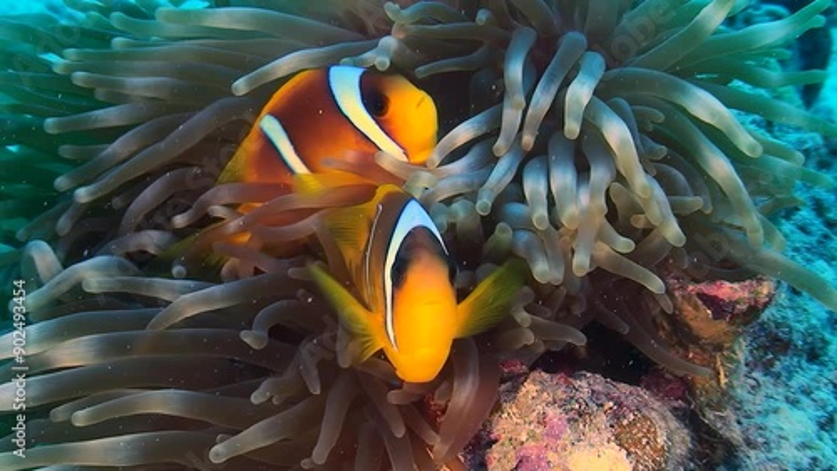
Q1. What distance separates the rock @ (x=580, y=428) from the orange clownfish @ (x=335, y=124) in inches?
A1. 6 inches.

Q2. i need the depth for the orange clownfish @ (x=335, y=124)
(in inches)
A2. 20 inches.

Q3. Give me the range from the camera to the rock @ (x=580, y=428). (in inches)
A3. 18 inches.

